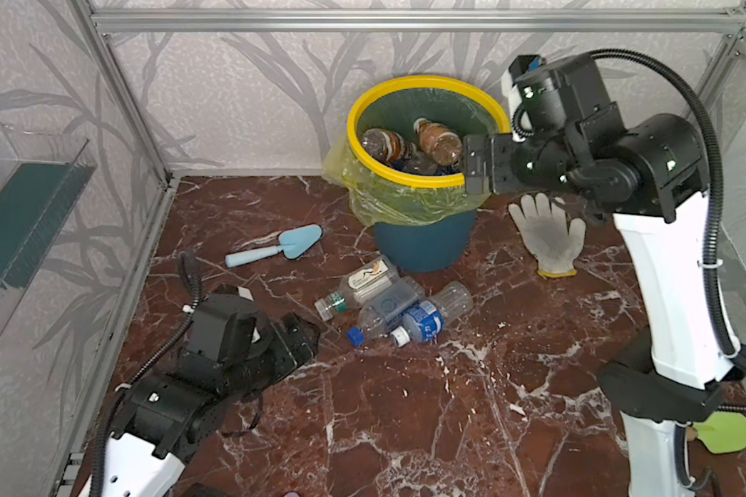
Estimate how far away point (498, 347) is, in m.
0.960
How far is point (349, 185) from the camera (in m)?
0.878
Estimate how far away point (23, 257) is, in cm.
63.2
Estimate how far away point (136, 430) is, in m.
0.488
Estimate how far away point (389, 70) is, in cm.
108.0
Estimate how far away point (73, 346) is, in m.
0.946
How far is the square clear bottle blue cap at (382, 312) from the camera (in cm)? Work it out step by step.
Edges: (349, 342), (415, 281)
Physical size ~ 16.5 cm
Size in pixels = sqrt((415 - 349)**2 + (342 - 281)**2) = 90 px
Focal length ~ 520 px
Depth = focal length * physical size / size in pixels = 520 * 16.5 / 90 = 95.3 cm
